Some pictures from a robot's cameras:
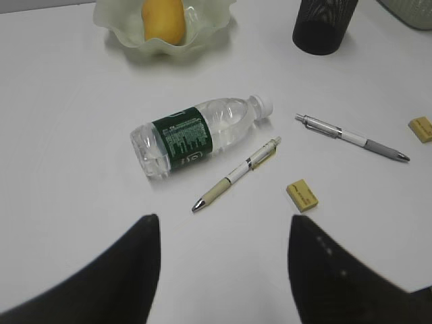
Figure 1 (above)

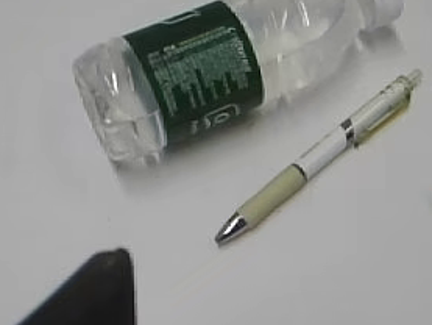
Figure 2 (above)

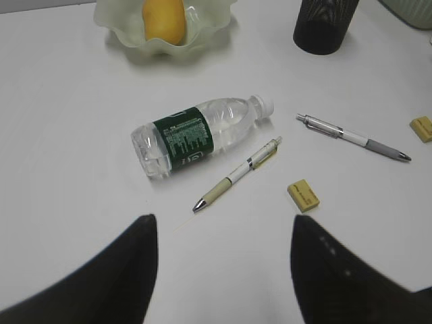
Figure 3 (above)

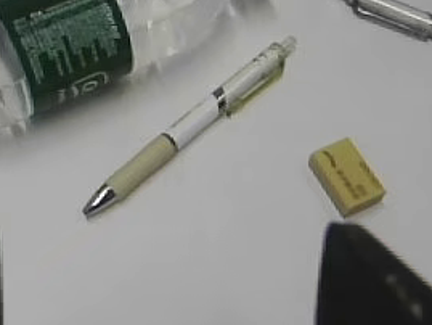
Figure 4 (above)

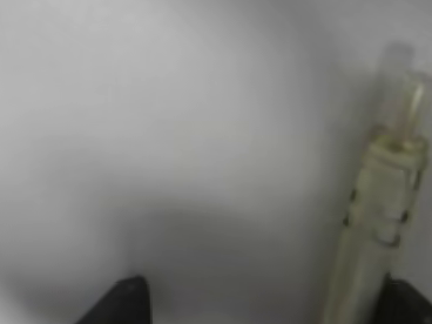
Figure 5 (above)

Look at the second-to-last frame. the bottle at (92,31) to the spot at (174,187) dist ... 8.5 centimetres
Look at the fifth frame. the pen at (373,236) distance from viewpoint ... 11.1 centimetres
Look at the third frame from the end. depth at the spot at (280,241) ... 35.2 centimetres
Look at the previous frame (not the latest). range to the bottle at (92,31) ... 35.9 centimetres
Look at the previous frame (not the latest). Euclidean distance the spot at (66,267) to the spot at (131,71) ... 10.0 centimetres
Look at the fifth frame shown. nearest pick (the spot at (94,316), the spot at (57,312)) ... the spot at (94,316)
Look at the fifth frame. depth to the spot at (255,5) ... 10.2 centimetres
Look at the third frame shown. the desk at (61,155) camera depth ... 40.8 centimetres
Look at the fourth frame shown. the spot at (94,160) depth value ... 38.5 centimetres
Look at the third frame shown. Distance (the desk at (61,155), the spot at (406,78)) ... 49.3 centimetres
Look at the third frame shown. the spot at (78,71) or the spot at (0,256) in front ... the spot at (0,256)
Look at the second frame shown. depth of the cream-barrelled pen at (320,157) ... 38.8 centimetres
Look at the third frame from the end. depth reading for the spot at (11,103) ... 45.6 centimetres
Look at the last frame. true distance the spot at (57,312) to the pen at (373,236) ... 7.0 centimetres
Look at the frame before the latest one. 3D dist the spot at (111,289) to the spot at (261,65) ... 13.9 centimetres
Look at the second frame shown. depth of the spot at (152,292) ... 36.3 centimetres
